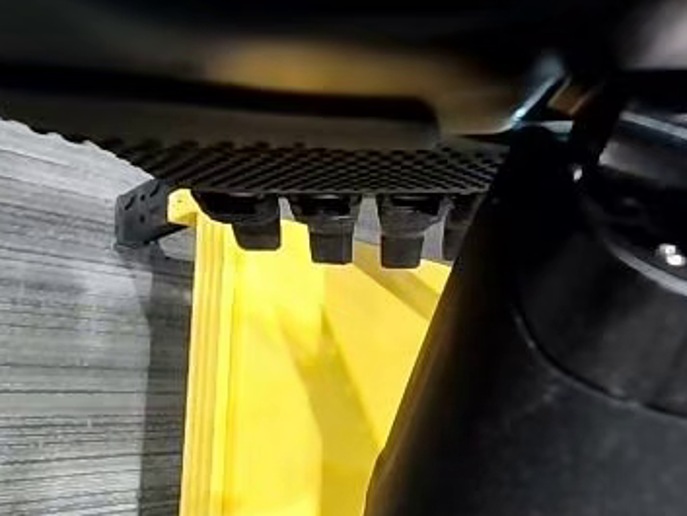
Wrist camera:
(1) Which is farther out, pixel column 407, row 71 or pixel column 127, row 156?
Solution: Pixel column 127, row 156.
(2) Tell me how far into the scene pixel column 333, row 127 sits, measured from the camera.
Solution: 6.4 centimetres.
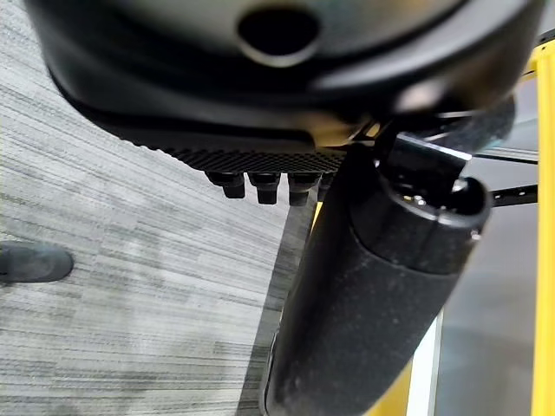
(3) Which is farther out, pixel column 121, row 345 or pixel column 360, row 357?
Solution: Pixel column 121, row 345.
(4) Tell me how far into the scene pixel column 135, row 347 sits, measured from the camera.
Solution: 52.5 centimetres.
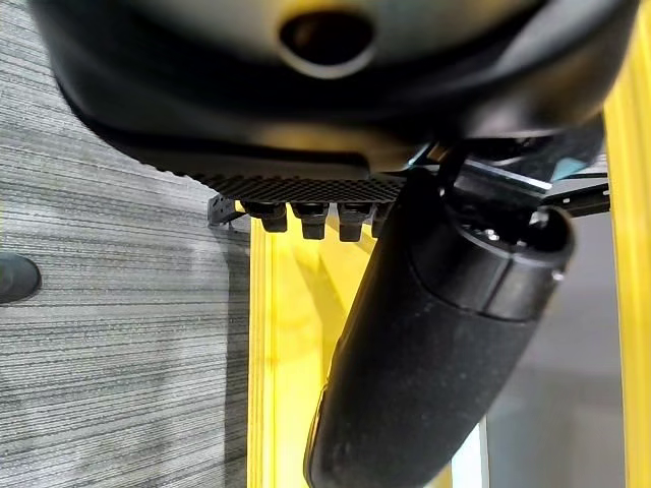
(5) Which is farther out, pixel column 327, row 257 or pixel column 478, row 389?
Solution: Pixel column 327, row 257.
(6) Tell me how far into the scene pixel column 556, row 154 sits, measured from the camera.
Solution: 5.9 centimetres.
